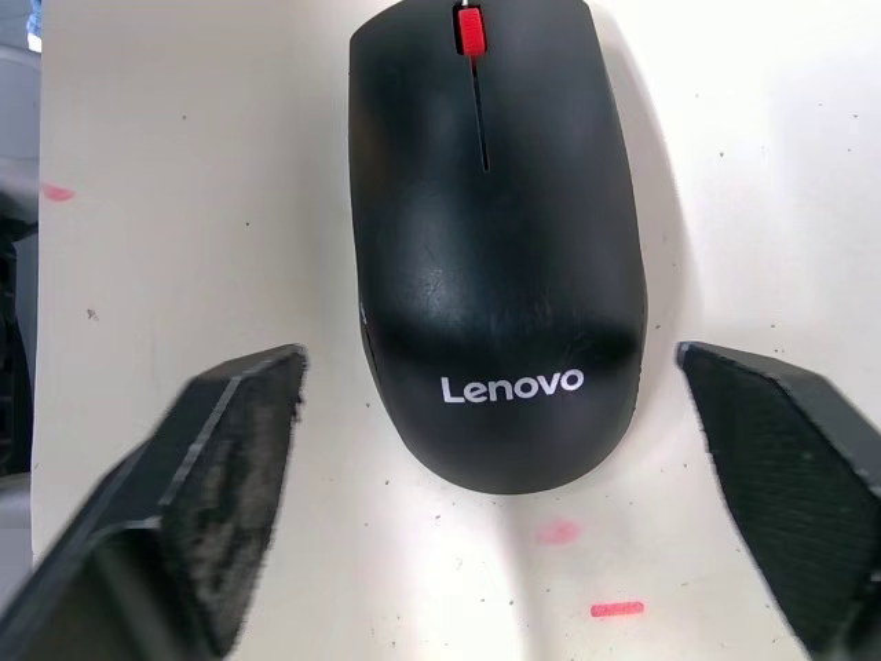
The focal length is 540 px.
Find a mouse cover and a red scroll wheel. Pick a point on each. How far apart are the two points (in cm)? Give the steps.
Mouse cover: at (497, 262), depth ~ 10.6 cm
Red scroll wheel: at (471, 26), depth ~ 12.0 cm
Gap in the image plane ~ 5.5 cm
Depth gap = 12.0 - 10.6 = 1.4 cm
Total distance = sqrt(gap in the image plane**2 + depth gap**2) = sqrt(5.5**2 + 1.4**2) = 5.7 cm
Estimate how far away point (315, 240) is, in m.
0.14
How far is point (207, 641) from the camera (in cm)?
6.2
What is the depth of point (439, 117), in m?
0.12
